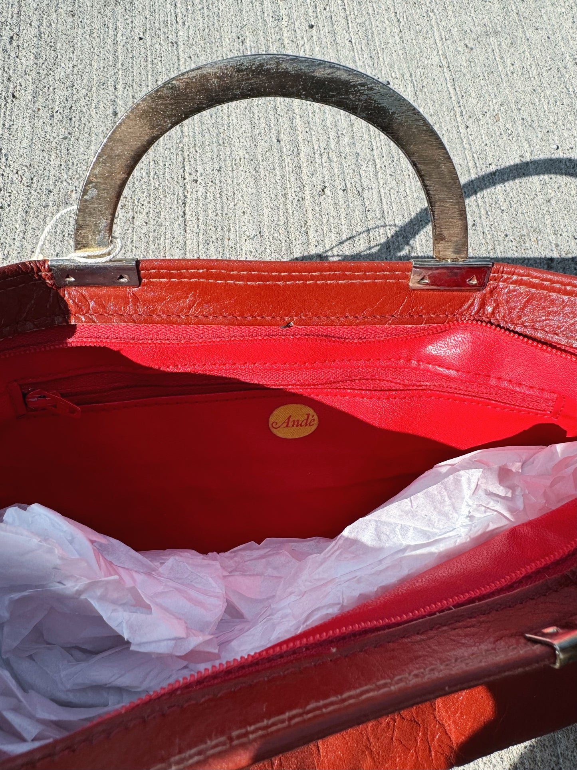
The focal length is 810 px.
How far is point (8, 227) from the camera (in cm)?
45.8
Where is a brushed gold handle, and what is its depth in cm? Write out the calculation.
Position in the image: (271, 84)
Endpoints: (111, 134), (440, 140)
Apparent size = sqrt((440 - 111)^2 + (140 - 134)^2) = 329 px
True size ≈ 11.4 cm
Distance from the camera = focal length * true size / apparent size = 810 * 11.4 / 329 = 28.1 cm
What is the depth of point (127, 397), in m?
0.330
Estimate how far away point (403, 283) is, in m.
0.310
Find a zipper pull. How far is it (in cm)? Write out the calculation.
Position in the image: (50, 403)
Endpoints: (24, 397), (79, 410)
Apparent size = sqrt((79 - 24)^2 + (410 - 397)^2) = 57 px
True size ≈ 2.2 cm
Distance from the camera = focal length * true size / apparent size = 810 * 2.2 / 57 = 31.3 cm
